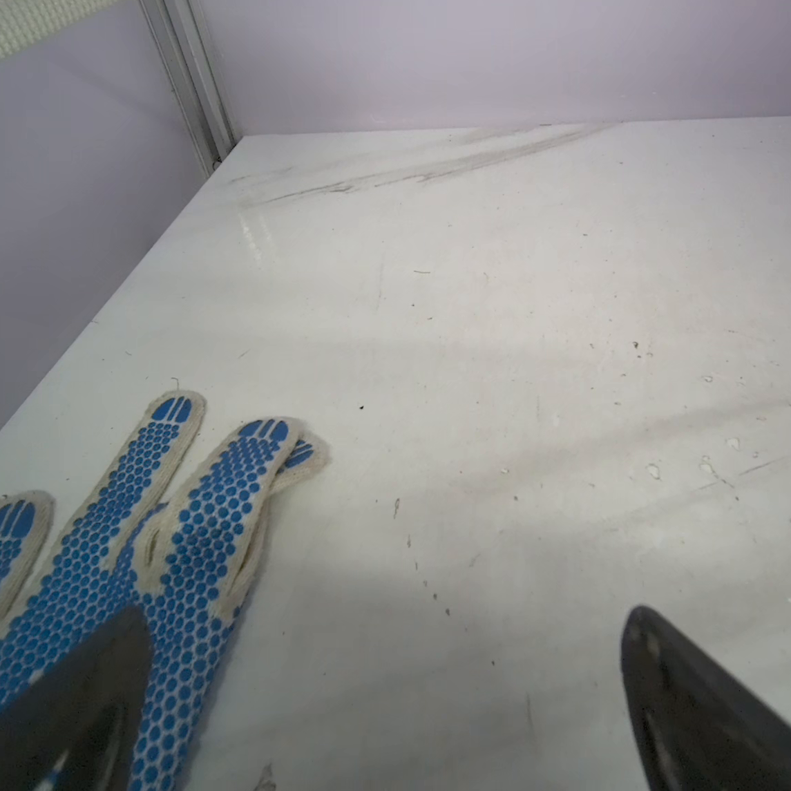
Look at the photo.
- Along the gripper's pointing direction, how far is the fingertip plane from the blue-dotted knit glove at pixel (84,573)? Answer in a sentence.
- Along the tool axis, the blue-dotted knit glove at pixel (84,573) sits beyond the tool tip by 2.4 in.
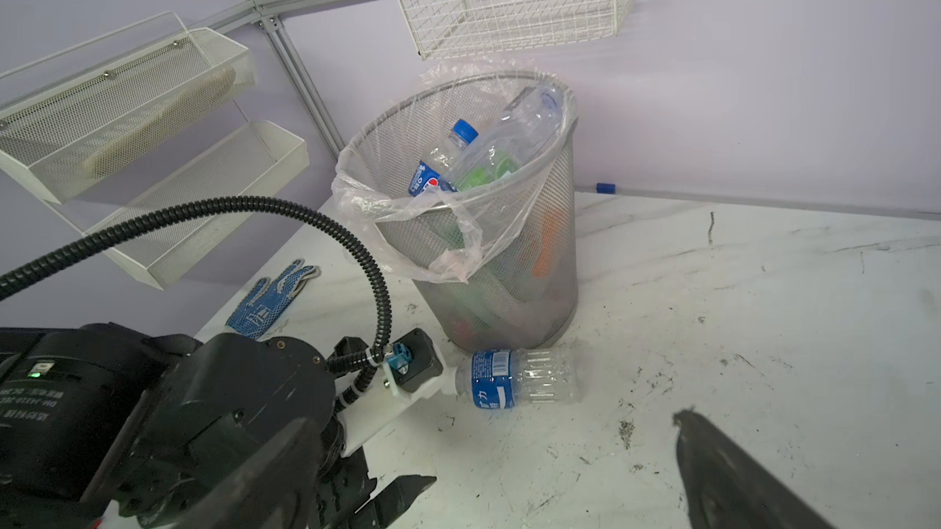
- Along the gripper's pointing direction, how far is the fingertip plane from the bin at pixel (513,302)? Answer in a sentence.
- Along the tool axis, the bin at pixel (513,302) sits beyond the tool tip by 10.8 in.
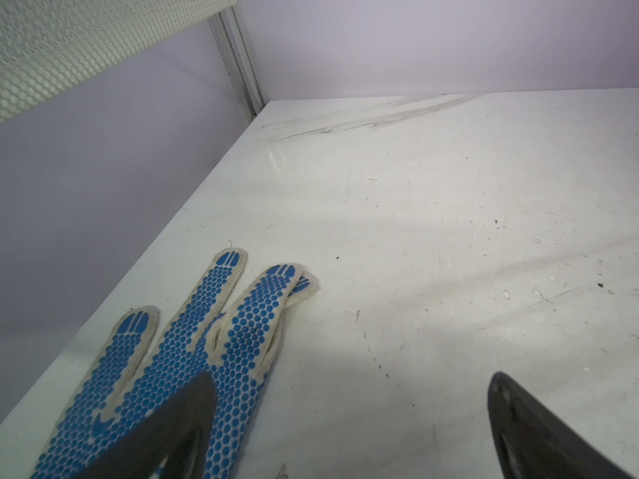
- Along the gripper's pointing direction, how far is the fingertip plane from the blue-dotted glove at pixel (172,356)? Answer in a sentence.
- Along the tool axis, the blue-dotted glove at pixel (172,356) sits beyond the tool tip by 2.4 in.
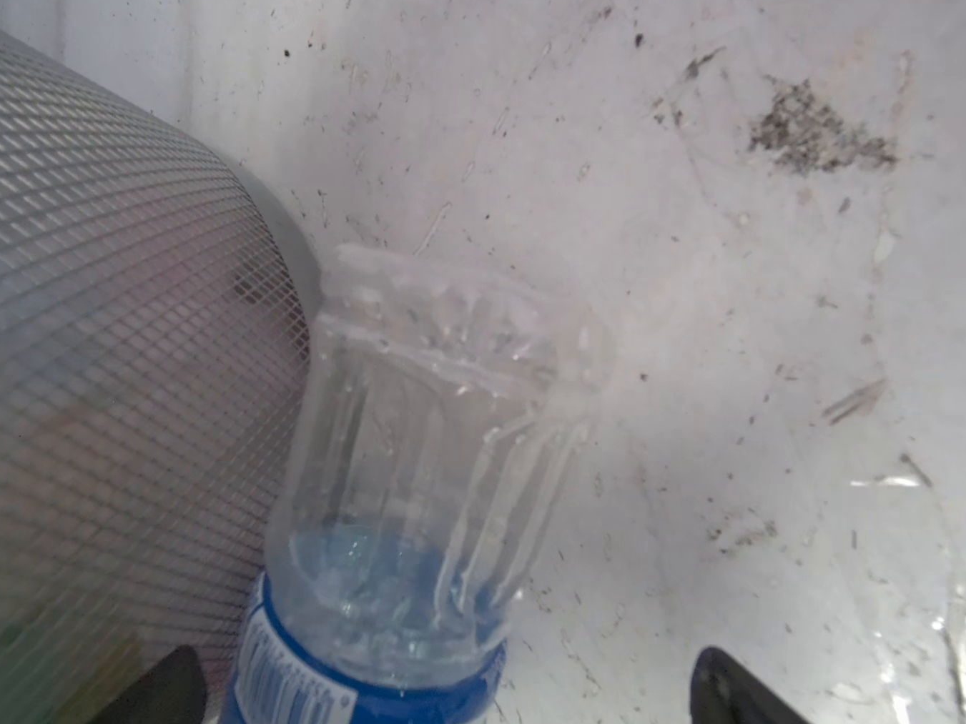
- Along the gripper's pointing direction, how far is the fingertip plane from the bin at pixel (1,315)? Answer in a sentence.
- Along the tool axis, the bin at pixel (1,315) sits beyond the tool tip by 0.6 in.
